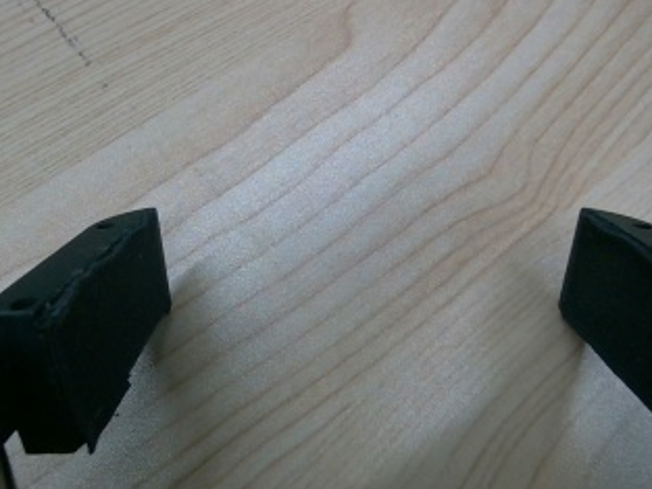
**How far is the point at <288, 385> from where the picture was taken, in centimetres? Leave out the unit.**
11.5

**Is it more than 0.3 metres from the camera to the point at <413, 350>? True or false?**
False.

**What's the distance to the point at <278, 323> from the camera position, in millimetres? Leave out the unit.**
120

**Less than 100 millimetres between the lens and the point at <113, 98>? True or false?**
False.

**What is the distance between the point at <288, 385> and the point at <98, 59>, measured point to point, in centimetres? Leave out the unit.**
11.9

